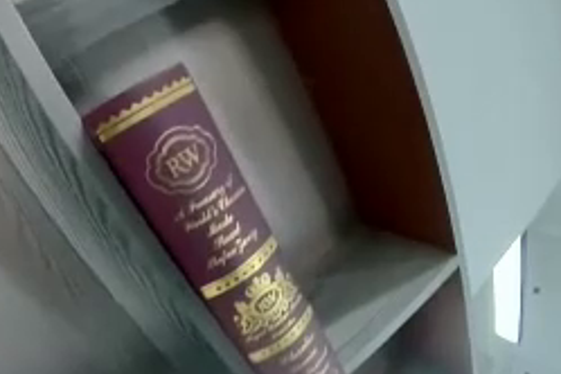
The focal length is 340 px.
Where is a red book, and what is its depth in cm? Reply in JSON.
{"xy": [158, 136], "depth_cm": 11.8}
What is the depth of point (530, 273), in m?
1.97
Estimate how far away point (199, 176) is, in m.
0.13
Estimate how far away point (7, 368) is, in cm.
26.1
